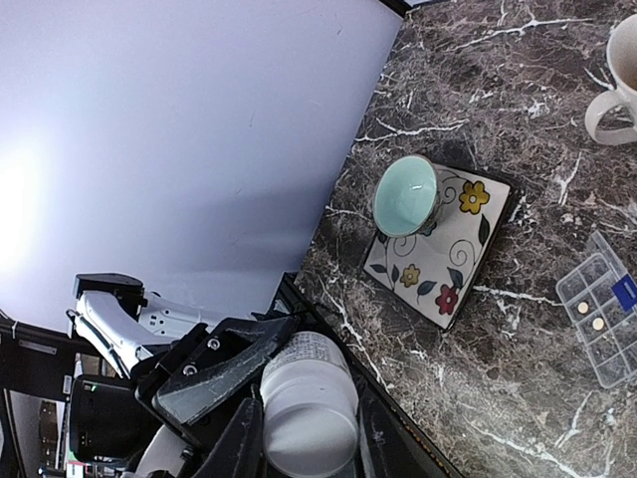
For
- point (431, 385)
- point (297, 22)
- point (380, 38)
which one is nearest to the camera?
point (431, 385)

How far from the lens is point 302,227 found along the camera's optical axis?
2.600ft

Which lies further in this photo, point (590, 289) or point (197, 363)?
point (590, 289)

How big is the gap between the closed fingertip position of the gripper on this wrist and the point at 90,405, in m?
0.174

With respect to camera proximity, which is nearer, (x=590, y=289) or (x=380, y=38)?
(x=590, y=289)

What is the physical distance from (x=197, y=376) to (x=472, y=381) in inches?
14.08

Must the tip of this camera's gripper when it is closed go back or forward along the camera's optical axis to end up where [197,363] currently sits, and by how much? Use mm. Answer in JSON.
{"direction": "forward", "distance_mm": 65}

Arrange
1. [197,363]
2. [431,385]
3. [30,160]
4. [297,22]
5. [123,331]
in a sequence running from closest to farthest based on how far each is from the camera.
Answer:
[197,363] < [123,331] < [431,385] < [30,160] < [297,22]

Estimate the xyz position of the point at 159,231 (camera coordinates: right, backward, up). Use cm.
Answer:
(-30.8, -65.9, 1.7)

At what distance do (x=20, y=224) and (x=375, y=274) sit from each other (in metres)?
0.698

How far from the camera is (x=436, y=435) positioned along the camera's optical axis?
37.9cm

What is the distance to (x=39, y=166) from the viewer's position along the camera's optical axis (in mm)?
506

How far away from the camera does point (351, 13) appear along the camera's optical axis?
66.2 centimetres

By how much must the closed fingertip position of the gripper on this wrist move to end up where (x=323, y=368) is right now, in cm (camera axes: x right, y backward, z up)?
(0.4, -0.6, 1.2)

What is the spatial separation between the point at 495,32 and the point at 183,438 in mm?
651

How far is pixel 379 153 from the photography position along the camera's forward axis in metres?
0.630

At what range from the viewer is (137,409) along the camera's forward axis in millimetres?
193

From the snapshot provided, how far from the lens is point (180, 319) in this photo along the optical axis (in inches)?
19.47

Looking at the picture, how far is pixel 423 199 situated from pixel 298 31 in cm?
46.0

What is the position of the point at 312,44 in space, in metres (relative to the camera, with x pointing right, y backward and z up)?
(0.006, -0.655, 0.421)

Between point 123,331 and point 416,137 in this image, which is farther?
point 416,137

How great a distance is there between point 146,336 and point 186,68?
19.68 inches

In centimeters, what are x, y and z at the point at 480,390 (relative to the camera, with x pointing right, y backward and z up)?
(20.8, -35.2, -18.3)

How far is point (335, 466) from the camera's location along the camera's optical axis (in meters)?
0.079

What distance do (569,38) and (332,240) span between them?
0.563 metres

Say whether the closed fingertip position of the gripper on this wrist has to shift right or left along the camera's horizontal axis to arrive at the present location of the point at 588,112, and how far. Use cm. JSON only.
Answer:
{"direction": "right", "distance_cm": 23.8}

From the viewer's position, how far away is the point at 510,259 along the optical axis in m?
0.367
